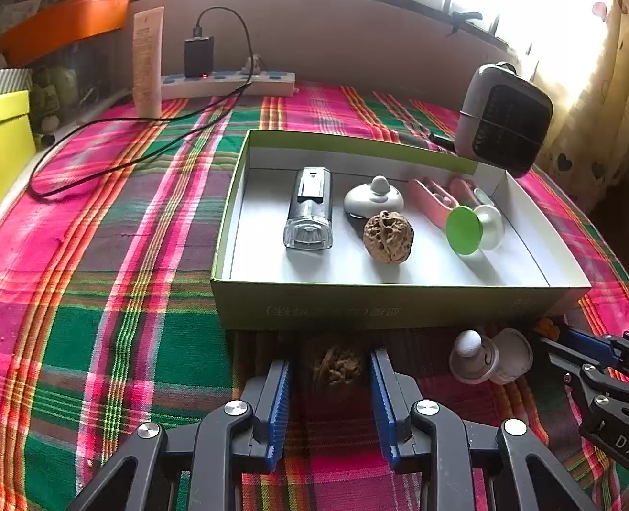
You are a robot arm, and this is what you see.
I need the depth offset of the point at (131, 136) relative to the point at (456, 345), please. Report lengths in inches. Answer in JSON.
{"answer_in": 5.7}
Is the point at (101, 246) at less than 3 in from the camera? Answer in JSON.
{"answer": false}
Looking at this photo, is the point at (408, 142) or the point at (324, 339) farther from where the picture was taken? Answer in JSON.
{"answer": "point at (408, 142)"}
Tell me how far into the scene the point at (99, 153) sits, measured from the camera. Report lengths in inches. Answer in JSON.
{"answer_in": 9.2}
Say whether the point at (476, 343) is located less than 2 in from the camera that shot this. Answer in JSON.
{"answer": false}
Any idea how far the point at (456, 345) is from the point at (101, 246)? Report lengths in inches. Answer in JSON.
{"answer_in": 8.3}
